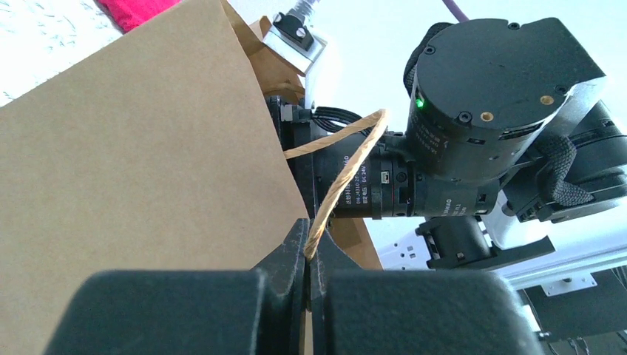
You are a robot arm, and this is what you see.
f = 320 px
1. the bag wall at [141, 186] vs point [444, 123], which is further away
The bag wall at [141, 186].
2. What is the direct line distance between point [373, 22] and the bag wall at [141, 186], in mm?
735 mm.
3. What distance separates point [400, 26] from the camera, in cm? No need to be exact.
74 cm.
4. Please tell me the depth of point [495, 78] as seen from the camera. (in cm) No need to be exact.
12 cm.
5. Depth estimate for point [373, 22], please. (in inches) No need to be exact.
29 in.
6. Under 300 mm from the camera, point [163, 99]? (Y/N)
Y.
